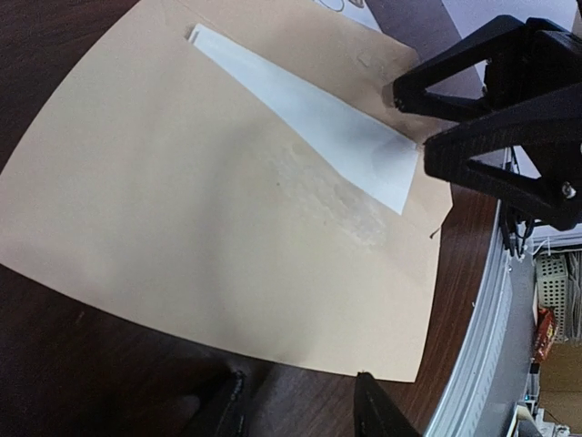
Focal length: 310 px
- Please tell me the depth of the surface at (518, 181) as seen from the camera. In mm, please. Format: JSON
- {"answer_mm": 103}
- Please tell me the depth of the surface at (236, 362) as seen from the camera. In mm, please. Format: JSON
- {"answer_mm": 97}
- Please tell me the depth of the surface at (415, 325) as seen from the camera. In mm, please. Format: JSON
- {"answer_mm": 171}
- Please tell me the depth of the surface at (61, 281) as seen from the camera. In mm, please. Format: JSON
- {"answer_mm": 64}
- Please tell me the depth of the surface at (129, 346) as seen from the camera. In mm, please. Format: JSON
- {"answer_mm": 75}
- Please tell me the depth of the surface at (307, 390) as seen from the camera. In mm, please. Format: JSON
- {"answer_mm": 115}
